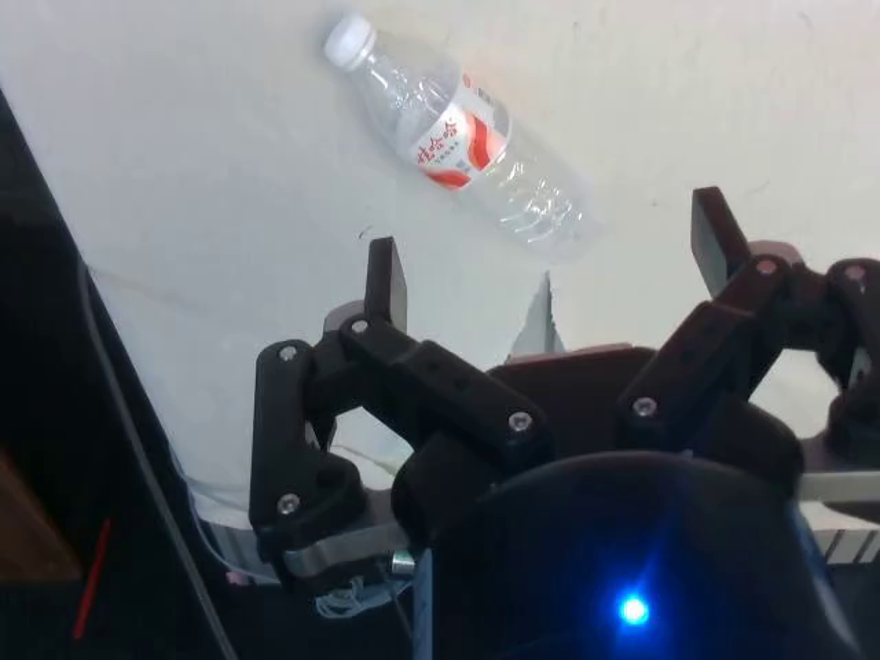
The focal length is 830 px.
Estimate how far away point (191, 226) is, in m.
0.657
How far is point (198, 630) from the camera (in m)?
1.090
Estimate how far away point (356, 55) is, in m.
0.555
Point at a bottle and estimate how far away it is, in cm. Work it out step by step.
Pixel: (442, 123)
Edge pixels: (334, 28), (584, 247)
Size in the image = √((584 − 334)² + (247 − 28)²) = 332 px
Actual size ≈ 22.4 cm
Distance = focal length × actual size ÷ size in the image = 830 × 22.4 ÷ 332 = 56.0 cm
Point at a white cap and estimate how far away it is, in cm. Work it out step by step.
Pixel: (352, 37)
Edge pixels: (333, 30), (367, 52)
Size in the image = √((367 − 333)² + (52 − 30)²) = 40 px
Actual size ≈ 2.6 cm
Distance = focal length × actual size ÷ size in the image = 830 × 2.6 ÷ 40 = 54.0 cm
